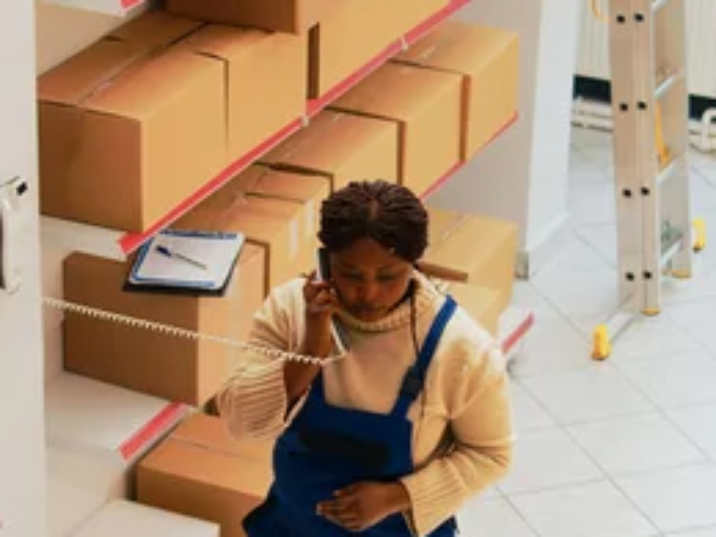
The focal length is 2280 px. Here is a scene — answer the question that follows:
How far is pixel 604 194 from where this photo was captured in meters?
8.59

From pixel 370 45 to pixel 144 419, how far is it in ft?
4.24

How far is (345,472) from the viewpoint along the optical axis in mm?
4448

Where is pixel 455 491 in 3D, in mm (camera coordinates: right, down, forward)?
(188, 430, 4405)

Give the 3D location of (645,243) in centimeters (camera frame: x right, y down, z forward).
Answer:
(95, -8, 754)

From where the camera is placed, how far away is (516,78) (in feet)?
23.2

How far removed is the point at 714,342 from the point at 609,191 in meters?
1.25

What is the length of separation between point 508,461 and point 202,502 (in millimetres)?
1523

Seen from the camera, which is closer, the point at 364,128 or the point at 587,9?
the point at 364,128

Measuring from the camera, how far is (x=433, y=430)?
4.43m

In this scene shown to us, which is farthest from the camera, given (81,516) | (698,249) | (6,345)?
(698,249)

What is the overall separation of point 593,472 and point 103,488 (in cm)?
162

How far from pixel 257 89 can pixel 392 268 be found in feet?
4.41

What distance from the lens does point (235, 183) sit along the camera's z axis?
5.95 m

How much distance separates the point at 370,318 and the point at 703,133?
4.82 meters

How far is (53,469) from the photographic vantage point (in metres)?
5.63

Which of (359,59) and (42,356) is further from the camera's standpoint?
(359,59)

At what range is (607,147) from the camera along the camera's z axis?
9.01m

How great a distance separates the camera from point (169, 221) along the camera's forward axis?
511 cm

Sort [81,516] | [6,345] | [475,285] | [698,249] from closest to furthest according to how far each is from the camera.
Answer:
[6,345]
[81,516]
[475,285]
[698,249]

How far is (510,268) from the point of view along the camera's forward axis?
7233mm

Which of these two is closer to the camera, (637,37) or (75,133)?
(75,133)

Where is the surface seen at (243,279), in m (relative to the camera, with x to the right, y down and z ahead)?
(-0.28, 0.03, 5.48)
